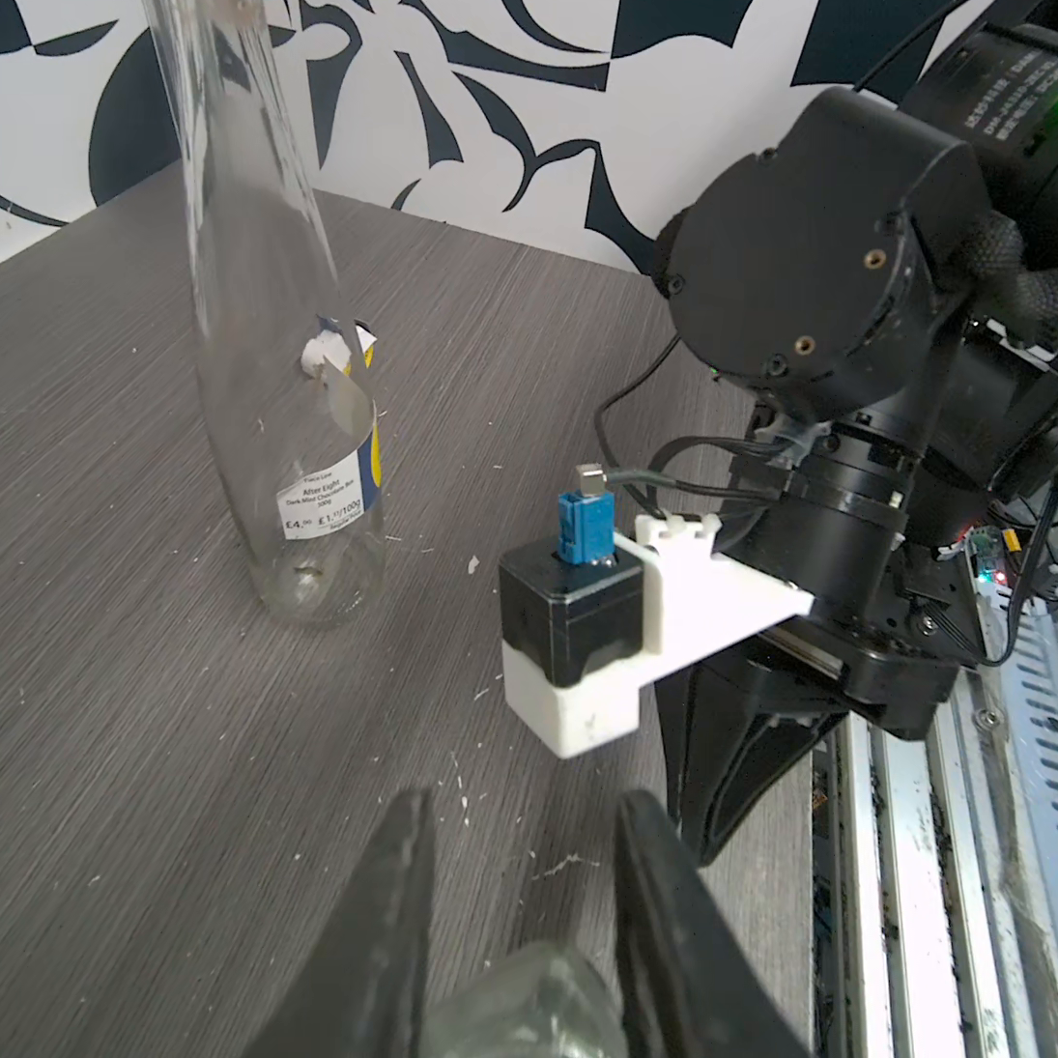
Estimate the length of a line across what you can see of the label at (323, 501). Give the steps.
True span ~ 5.3 cm
Edge pixels: (283, 530), (380, 462)
Span in pixels = sqrt((380 - 283)**2 + (530 - 462)**2) = 118 px
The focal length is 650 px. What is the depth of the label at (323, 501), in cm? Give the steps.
Depth = focal length * true span / span in pixels = 650 * 5.3 / 118 = 29.2 cm
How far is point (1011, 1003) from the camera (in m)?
0.279
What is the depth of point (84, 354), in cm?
50.3
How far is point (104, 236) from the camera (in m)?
0.620
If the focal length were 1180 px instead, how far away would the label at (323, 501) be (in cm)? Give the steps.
Depth = focal length * true span / span in pixels = 1180 * 5.3 / 118 = 53.0 cm
